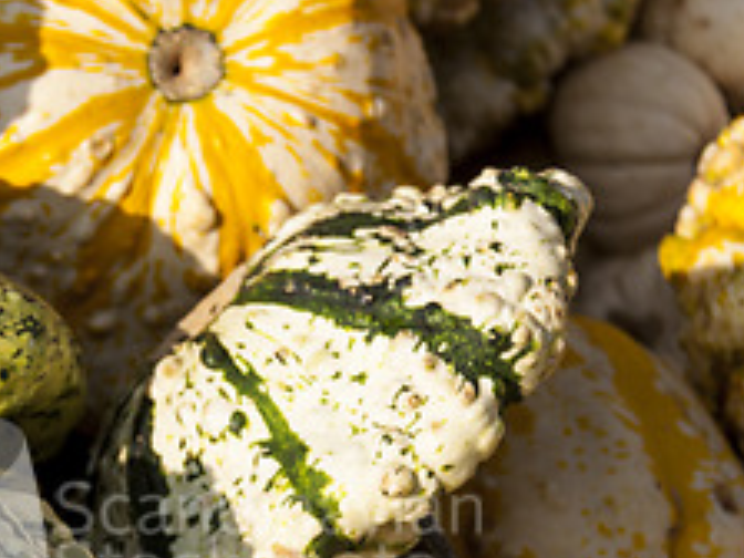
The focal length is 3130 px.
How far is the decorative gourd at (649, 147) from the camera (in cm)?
67.8
